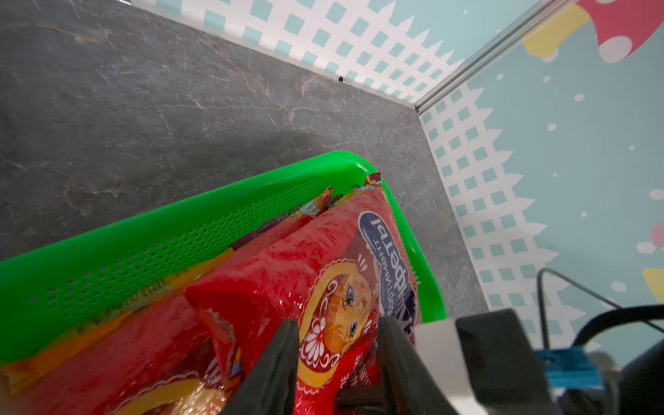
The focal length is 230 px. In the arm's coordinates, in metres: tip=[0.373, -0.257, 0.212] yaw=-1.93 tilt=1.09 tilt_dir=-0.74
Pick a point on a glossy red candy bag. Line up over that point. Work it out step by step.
Glossy red candy bag: at (333, 277)
Where the gripper would land: (222, 335)
Gap right in the image ≈ 0.022 m
Gap up in the image ≈ 0.030 m
Image right, in the arm's axes = (cos(yaw), sin(yaw)) = (cos(-1.93), sin(-1.93)) = (-0.352, -0.936)
Image up, in the arm's axes = (-sin(yaw), cos(yaw)) = (0.936, -0.352)
Move = gap right · image right + gap up · image up = 0.022 · (-0.352, -0.936) + 0.030 · (0.936, -0.352) = (0.020, -0.031) m
Target = tip + move = (0.373, -0.257) + (0.020, -0.031) = (0.393, -0.288) m
Distance to move = √(0.020² + (-0.031)²) = 0.037 m
Lined up to begin with (within 0.02 m)? 0.037 ≥ 0.02, so no
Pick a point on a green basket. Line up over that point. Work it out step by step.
Green basket: at (63, 283)
Where the gripper would land: (222, 335)
Gap right in the image ≈ -0.109 m
Gap up in the image ≈ 0.024 m
Image right, in the arm's axes = (cos(yaw), sin(yaw)) = (cos(-1.93), sin(-1.93)) = (-0.352, -0.936)
Image up, in the arm's axes = (-sin(yaw), cos(yaw)) = (0.936, -0.352)
Move = gap right · image right + gap up · image up = -0.109 · (-0.352, -0.936) + 0.024 · (0.936, -0.352) = (0.061, 0.094) m
Target = tip + move = (0.373, -0.257) + (0.061, 0.094) = (0.434, -0.163) m
Distance to move = √(0.061² + 0.094²) = 0.112 m
Lined up to begin with (within 0.02 m)? 0.112 ≥ 0.02, so no
